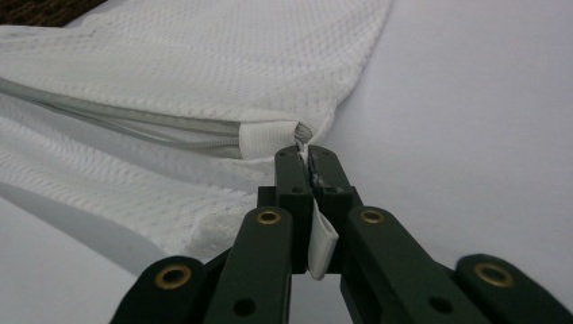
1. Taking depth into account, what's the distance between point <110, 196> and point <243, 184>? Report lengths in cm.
7.6
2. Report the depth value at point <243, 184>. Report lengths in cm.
15.8
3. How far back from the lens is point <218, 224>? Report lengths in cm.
13.8
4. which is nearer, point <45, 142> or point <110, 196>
point <110, 196>
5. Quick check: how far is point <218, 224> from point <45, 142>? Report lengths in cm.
14.8
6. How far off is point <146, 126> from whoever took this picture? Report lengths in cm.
18.6
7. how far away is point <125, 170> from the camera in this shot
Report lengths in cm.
17.4
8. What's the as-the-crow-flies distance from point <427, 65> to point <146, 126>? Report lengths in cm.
19.0
